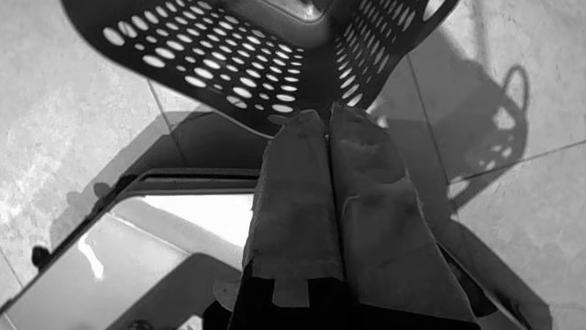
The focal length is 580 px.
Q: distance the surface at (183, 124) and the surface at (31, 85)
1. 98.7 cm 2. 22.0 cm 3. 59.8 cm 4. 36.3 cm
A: 2
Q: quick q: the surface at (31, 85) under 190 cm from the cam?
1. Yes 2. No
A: 1
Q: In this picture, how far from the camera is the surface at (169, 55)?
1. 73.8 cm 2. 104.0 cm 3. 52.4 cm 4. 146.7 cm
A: 3
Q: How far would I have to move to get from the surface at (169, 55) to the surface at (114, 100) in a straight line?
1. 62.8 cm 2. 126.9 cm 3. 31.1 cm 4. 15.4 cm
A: 3
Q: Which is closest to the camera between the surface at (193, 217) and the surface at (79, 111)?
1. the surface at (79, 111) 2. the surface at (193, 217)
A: 2
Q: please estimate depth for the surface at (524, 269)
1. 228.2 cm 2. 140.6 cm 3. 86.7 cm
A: 3
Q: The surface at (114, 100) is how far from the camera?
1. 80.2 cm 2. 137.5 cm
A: 1
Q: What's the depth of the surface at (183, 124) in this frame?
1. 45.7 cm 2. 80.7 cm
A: 2
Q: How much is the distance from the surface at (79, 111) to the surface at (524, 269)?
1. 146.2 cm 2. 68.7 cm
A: 2
